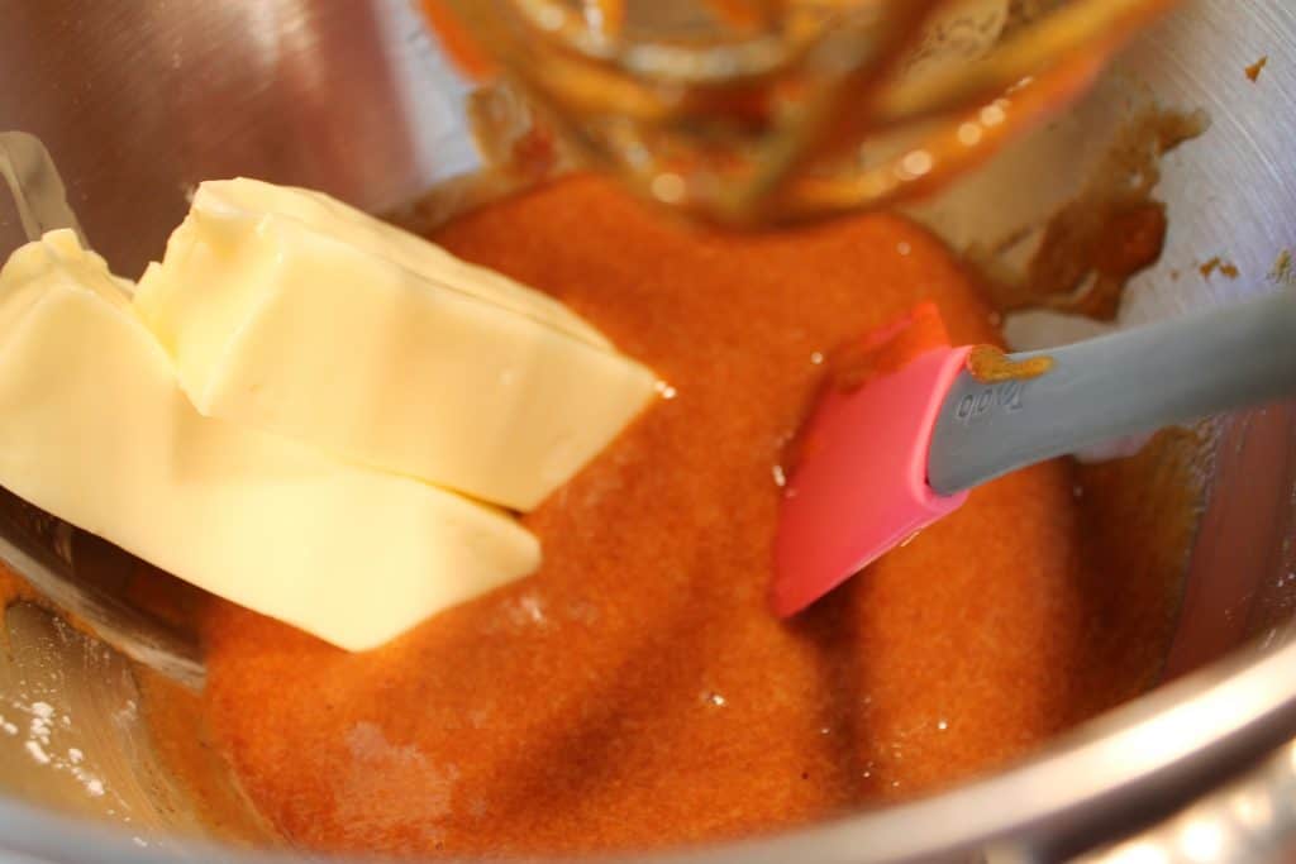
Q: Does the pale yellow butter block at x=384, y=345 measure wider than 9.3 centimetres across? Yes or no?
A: no
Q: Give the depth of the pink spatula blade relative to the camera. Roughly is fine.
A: roughly 29 centimetres
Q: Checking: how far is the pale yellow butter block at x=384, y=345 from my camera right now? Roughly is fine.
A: roughly 29 centimetres
